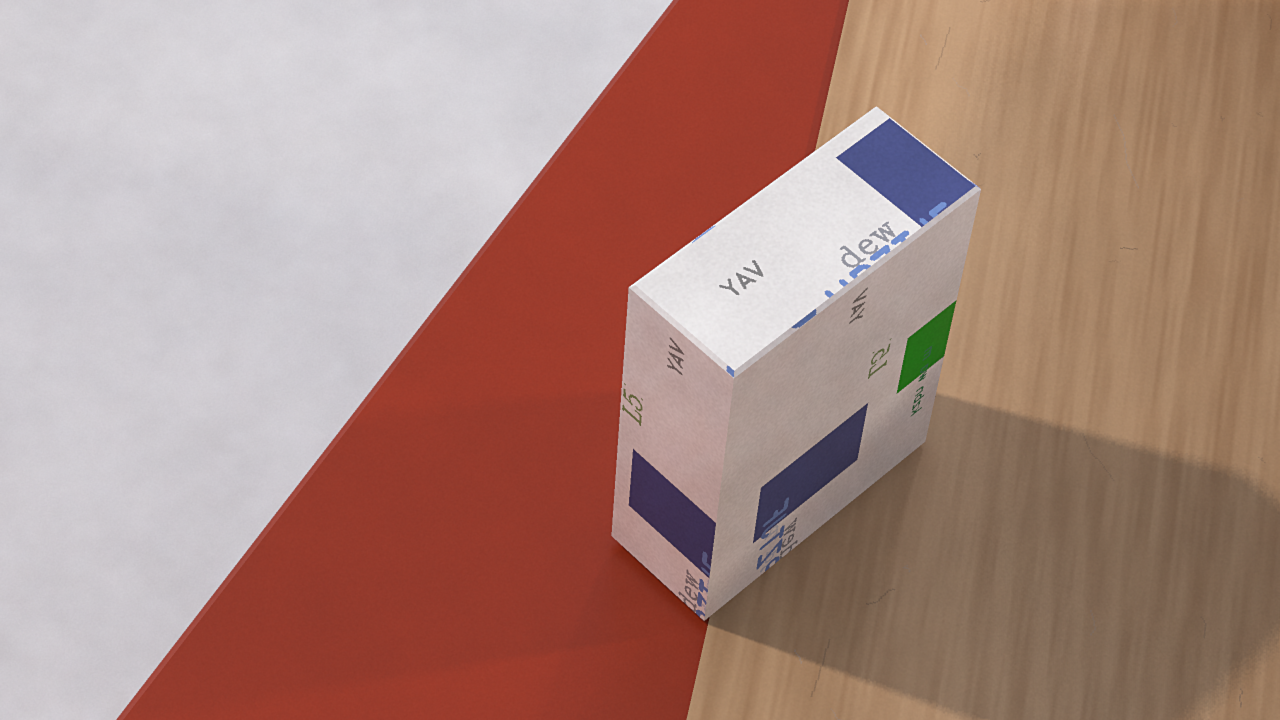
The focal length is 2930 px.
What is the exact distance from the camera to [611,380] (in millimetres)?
616

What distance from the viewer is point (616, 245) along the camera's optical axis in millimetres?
637

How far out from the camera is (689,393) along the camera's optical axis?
1.735 feet

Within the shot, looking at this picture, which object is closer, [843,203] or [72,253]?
[843,203]

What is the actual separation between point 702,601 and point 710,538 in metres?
0.02

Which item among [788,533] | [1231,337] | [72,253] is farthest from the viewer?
[72,253]

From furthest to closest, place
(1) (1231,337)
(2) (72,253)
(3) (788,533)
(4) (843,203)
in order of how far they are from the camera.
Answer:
(2) (72,253) > (1) (1231,337) > (3) (788,533) > (4) (843,203)

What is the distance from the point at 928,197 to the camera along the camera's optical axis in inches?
21.17

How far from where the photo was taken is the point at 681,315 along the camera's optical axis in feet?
1.70

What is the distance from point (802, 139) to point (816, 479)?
0.361ft

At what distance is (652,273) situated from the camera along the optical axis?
0.53 meters

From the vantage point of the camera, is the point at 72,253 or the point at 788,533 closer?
the point at 788,533

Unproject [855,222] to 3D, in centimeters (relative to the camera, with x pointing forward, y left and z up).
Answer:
(53.3, -3.9, 2.5)

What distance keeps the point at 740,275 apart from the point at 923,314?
0.05 m

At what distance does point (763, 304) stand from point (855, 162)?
0.124ft

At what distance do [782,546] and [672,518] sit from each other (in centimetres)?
3.1

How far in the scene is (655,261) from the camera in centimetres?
63.5

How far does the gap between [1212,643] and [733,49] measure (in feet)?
0.59

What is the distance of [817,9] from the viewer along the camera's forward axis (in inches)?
26.81

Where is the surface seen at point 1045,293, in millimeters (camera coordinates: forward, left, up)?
(633, -88, 14)

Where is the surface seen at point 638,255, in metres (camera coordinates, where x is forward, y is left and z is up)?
(0.636, 0.000, 0.023)

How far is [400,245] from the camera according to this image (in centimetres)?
154.3
